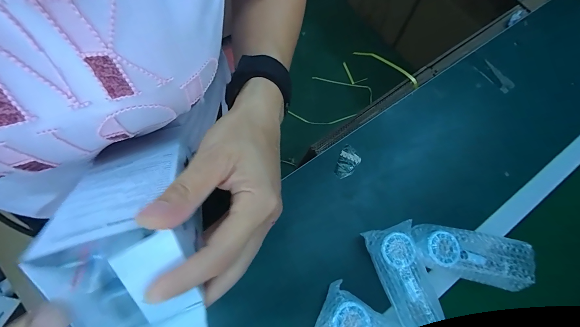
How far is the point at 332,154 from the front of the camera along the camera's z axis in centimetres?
57.4

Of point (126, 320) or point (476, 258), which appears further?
point (476, 258)

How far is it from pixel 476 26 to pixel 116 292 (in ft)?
4.366

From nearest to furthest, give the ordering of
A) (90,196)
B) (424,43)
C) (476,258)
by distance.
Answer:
1. (90,196)
2. (476,258)
3. (424,43)

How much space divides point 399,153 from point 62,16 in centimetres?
63.2

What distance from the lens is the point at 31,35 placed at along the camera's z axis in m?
0.118

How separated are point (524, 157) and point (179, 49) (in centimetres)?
76.9

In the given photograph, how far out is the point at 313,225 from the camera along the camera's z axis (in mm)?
532

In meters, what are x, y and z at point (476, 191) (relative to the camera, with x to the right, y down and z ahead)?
(0.435, 0.064, 0.628)

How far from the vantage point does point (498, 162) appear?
2.093 ft

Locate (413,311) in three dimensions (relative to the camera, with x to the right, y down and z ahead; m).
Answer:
(0.185, 0.222, 0.404)

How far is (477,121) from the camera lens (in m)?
0.656

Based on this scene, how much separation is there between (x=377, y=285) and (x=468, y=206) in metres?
0.313

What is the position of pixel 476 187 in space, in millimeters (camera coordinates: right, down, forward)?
(438, 57, 630)

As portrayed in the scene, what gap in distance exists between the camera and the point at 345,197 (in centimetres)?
53.5

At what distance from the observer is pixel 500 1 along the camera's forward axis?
913 millimetres

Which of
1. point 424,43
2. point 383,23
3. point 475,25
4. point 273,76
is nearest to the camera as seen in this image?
point 273,76

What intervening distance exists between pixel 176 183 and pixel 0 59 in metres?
0.091

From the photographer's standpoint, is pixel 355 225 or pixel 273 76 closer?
pixel 273 76

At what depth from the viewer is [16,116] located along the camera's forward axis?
0.432 feet

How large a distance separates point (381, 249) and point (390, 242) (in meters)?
0.018

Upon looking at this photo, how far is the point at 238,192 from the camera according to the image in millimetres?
170

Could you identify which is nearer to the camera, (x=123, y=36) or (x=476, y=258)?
(x=123, y=36)
